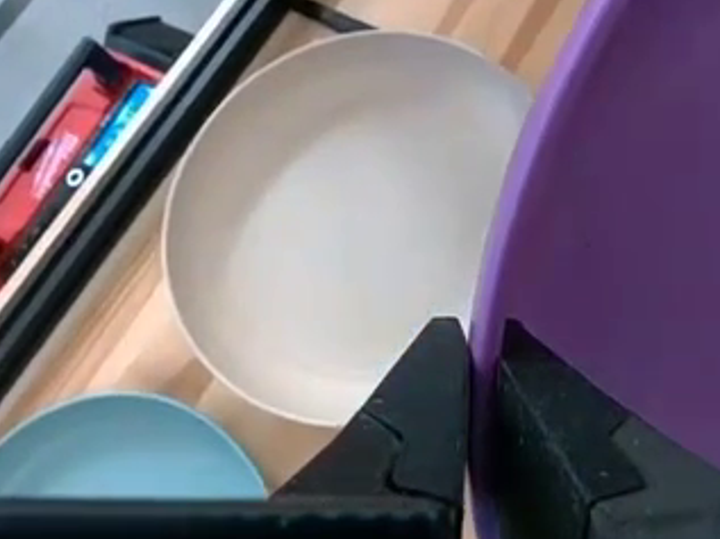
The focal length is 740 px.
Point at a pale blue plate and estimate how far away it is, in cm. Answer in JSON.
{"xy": [119, 446], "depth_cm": 35.1}
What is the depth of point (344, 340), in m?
0.36
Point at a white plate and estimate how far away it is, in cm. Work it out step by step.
Pixel: (335, 187)
Endpoints: (272, 410), (383, 33)
Size in the image = √((383 - 272)² + (410 - 33)²) = 393 px
Real size ≈ 19.5 cm
Depth = focal length · real size / size in the image = 740 · 19.5 / 393 = 36.7 cm
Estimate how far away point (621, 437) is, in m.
0.07
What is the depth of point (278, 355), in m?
0.36
